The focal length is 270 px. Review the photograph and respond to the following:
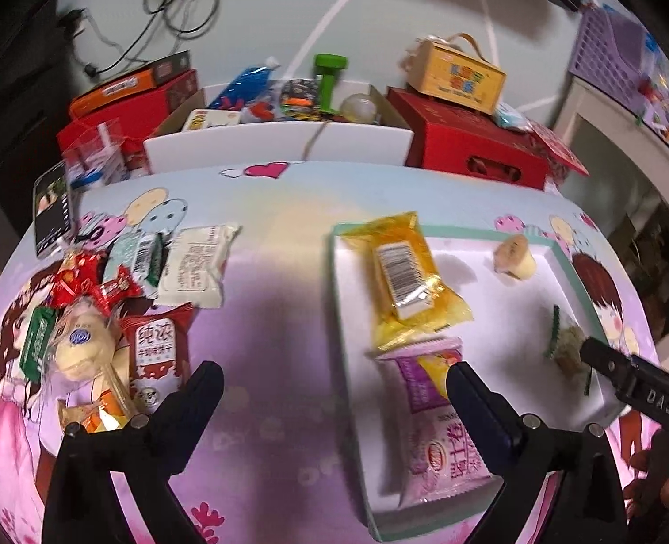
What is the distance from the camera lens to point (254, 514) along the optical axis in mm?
113

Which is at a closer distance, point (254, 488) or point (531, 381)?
point (254, 488)

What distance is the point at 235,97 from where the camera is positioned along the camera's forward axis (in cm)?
47.1

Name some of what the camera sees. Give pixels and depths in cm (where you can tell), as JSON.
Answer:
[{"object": "jelly cup", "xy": [514, 260], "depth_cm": 23.5}, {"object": "yellow packet", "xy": [403, 275], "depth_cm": 17.7}, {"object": "purple packet", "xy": [441, 417], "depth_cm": 12.9}, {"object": "clear green-edged cake packet", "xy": [567, 342]}, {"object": "phone", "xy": [51, 213]}]

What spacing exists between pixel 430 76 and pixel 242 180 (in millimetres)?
472

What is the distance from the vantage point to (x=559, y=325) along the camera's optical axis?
0.654ft

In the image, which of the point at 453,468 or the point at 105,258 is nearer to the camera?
the point at 453,468

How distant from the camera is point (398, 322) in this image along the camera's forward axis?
178mm

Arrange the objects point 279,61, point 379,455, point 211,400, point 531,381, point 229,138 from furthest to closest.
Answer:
point 279,61 → point 229,138 → point 531,381 → point 379,455 → point 211,400

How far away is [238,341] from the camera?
7.33 inches

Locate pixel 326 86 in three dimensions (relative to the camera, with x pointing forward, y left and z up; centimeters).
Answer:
(51.5, 1.7, 42.2)

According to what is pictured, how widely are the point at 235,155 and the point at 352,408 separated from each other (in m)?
0.360

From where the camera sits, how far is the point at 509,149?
420mm

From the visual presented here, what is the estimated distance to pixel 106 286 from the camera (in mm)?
158

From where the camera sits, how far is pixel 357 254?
0.241 meters

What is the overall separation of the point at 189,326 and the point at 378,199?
0.780 ft

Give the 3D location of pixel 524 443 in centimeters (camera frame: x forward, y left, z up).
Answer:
(5.2, -5.5, -4.8)

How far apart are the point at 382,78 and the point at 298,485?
746mm
